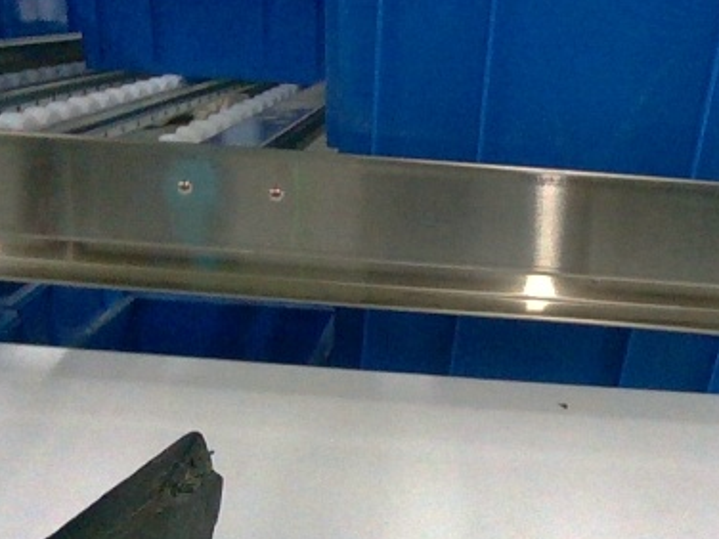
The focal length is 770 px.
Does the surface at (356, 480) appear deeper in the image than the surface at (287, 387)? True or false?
false
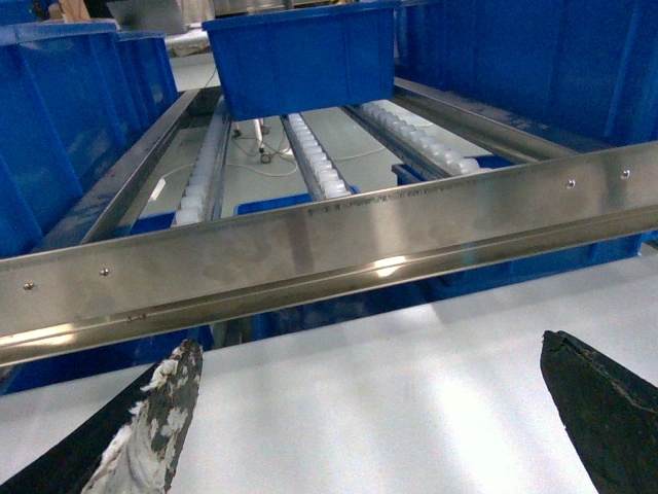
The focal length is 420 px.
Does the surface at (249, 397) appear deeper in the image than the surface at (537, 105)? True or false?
false
